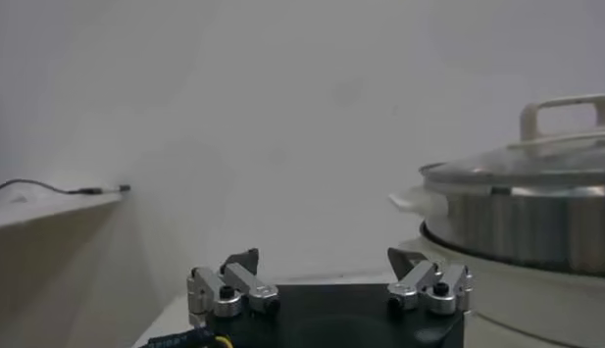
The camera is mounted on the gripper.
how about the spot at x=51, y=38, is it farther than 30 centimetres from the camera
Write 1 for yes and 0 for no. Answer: 1
